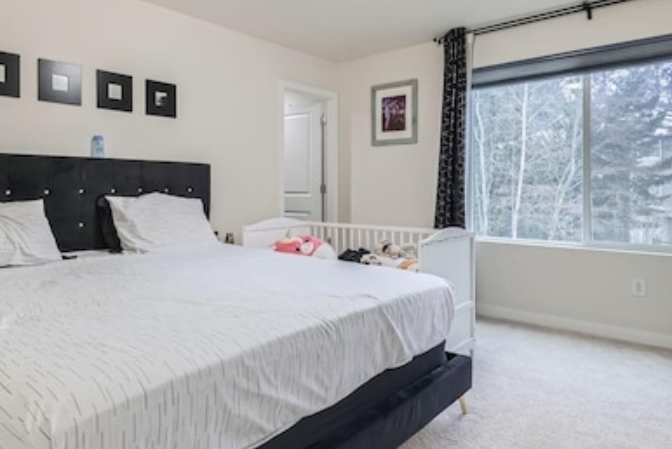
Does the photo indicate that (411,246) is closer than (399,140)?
Yes

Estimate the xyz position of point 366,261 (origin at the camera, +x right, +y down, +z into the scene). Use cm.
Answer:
(19, 25, 339)

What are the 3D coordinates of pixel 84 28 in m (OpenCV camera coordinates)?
(-1.63, -1.27, 2.75)

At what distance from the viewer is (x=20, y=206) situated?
2.30 m

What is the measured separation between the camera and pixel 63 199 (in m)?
2.63

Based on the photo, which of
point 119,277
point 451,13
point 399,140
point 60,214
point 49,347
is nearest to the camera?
point 49,347

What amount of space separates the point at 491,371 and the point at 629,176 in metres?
1.85

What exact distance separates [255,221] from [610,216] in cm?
276

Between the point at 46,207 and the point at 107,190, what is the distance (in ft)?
1.29

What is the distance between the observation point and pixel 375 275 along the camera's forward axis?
2.19 m

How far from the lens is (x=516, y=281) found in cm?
404

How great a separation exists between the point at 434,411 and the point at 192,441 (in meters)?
1.20

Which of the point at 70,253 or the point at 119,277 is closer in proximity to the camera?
the point at 119,277

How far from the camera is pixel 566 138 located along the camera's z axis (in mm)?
3890

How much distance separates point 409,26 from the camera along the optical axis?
3.89m

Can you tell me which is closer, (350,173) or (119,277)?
(119,277)

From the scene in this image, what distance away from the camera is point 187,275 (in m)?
2.06

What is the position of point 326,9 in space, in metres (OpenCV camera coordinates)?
(-0.08, -1.62, 3.40)

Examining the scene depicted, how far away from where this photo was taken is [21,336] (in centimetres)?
119

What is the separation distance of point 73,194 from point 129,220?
0.37m

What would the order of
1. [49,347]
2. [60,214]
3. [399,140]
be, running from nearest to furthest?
[49,347], [60,214], [399,140]

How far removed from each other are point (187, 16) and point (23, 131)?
1519 millimetres

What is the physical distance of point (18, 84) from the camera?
8.11ft
